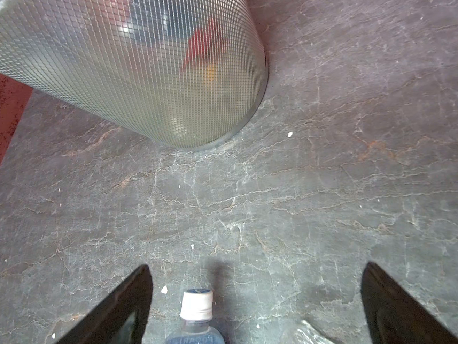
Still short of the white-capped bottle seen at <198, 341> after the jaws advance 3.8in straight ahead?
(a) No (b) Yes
a

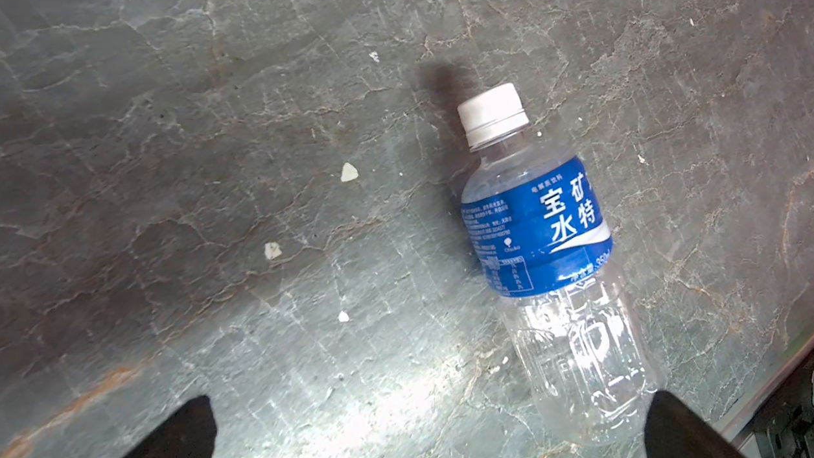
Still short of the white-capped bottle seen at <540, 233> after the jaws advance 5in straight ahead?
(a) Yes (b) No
b

